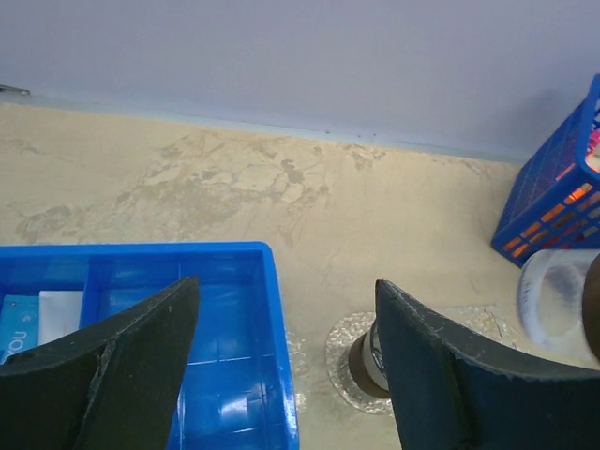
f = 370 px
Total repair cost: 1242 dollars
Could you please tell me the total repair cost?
The total repair cost is 1242 dollars.
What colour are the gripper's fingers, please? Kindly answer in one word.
Black
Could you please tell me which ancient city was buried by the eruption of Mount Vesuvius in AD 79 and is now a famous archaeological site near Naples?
The ancient city was Pompeii.
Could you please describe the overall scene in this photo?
The photo looks down on a beige surface in front of a plain, pale wall. A blue tray with compartments is at the lower left, and a blue basket with openings in its sides is at the right. Near the gripper's fingers there is a shiny, rounded object, and a translucent rounded item is at the right edge.
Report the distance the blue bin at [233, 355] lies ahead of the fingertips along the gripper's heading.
Counting only the direction the gripper points, the blue bin at [233, 355] is ahead of the jaw tips by 0.079 m.
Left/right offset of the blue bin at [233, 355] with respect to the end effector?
Seen from the wrist camera, the blue bin at [233, 355] is offset from the fingertips by 0.069 m left.
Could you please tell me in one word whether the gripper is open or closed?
Open
